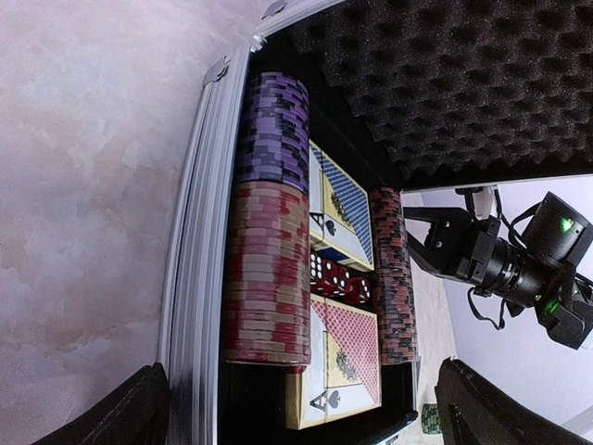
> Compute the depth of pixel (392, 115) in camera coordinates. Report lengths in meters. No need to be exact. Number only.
0.22
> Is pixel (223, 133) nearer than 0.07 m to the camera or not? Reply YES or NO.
NO
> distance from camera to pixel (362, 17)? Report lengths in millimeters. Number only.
146
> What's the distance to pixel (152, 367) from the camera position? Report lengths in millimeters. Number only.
89
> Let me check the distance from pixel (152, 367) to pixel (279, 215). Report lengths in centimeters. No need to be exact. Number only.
7
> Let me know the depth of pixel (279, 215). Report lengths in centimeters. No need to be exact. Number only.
12
